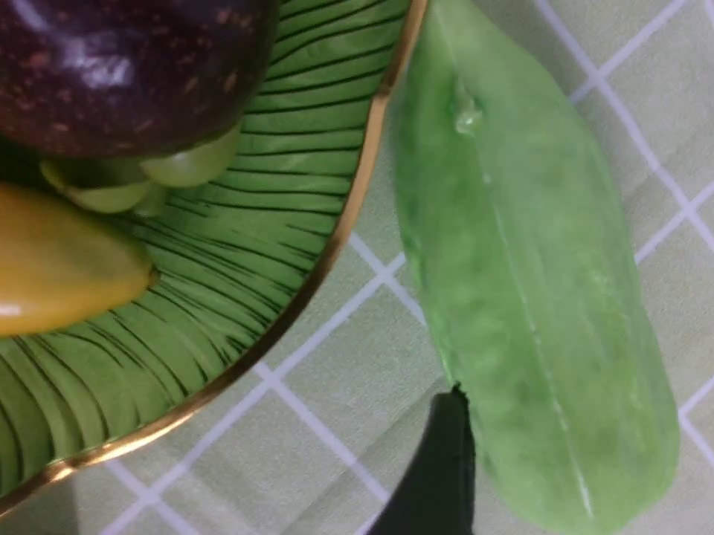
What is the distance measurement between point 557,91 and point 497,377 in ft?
0.219

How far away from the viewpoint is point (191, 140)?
0.410 feet

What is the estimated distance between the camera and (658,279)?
200mm

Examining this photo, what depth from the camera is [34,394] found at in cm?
14.3

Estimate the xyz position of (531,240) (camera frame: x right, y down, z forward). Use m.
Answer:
(0.038, -0.006, 0.144)

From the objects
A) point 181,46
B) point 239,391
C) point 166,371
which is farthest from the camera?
point 239,391

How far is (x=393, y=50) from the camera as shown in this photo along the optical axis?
0.142m

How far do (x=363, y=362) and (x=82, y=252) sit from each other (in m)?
0.075

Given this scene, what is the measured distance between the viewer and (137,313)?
14.9 centimetres

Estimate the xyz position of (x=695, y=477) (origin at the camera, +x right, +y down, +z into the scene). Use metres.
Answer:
(0.107, 0.067, 0.207)

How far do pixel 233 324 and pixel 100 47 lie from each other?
5.7 cm

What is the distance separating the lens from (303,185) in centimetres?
14.7

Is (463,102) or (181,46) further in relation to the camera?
(463,102)

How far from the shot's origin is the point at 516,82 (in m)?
0.146

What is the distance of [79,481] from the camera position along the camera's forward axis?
6.57 inches

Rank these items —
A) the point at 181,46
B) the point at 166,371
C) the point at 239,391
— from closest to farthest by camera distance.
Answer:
the point at 181,46, the point at 166,371, the point at 239,391

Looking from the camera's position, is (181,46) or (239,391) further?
(239,391)

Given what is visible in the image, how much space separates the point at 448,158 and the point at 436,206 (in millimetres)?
11

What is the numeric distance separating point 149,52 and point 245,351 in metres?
0.058

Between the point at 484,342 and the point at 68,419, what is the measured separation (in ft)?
0.284

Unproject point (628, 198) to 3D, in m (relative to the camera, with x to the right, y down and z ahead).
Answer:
(0.080, -0.020, 0.196)

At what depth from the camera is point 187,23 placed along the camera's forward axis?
108mm
